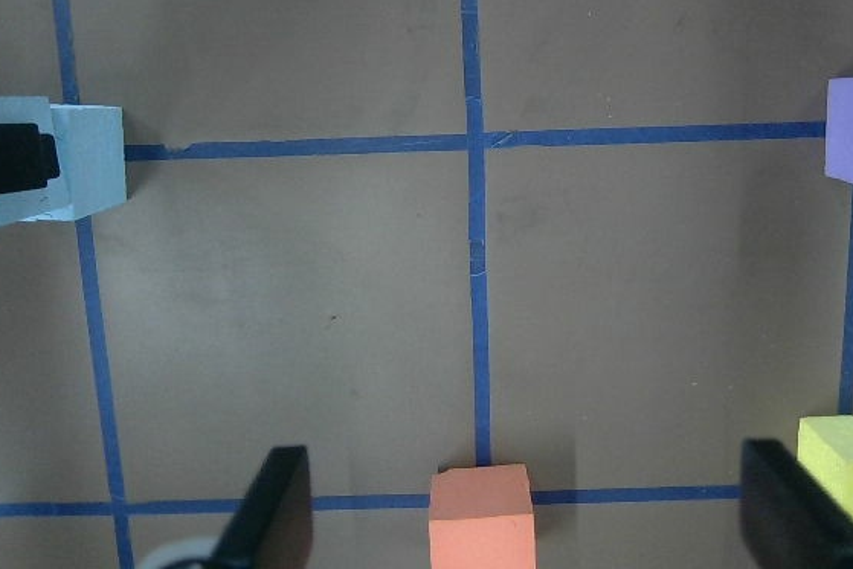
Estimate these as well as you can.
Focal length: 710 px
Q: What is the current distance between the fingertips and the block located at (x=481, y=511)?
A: 28.4 cm
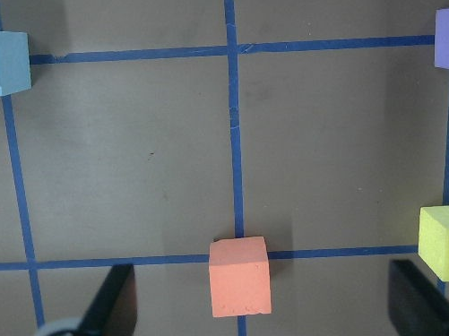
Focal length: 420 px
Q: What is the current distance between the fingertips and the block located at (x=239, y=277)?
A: 28.4 cm
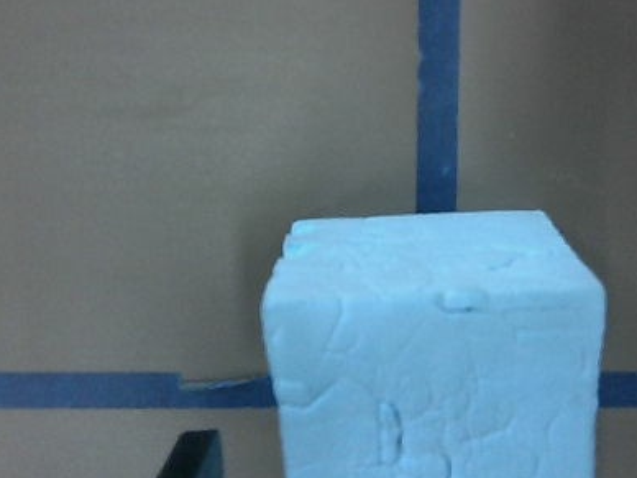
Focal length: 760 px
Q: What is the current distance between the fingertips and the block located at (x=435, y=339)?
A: 4.2 cm
